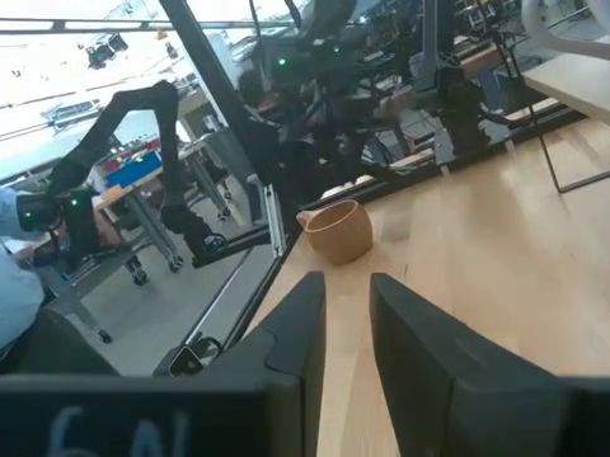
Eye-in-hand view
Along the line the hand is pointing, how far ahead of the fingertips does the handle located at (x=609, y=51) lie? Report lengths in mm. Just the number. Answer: 174
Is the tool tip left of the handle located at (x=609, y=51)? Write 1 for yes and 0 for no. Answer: 1
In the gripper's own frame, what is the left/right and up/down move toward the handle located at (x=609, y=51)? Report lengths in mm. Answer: 168 to the right, 70 up
